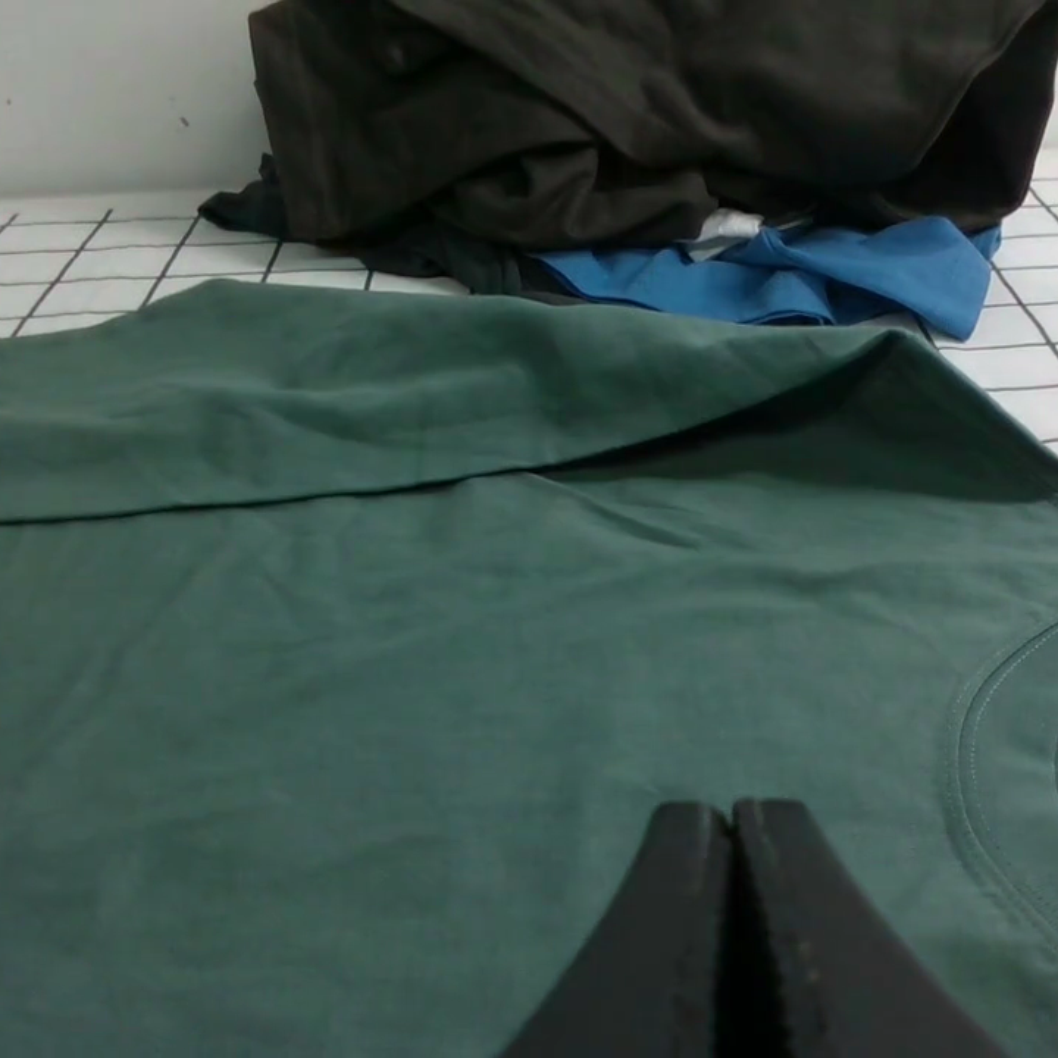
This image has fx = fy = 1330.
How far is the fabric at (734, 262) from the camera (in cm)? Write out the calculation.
Actual size ≈ 18.2 cm
Edge pixels: (569, 251), (989, 281)
Apparent size = √((989 - 569)² + (281 - 251)²) = 421 px
Depth = focal length × actual size / apparent size = 1330 × 18.2 / 421 = 57.5 cm
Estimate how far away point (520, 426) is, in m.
0.47
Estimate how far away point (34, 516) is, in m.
0.45
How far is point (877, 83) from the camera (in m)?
0.55
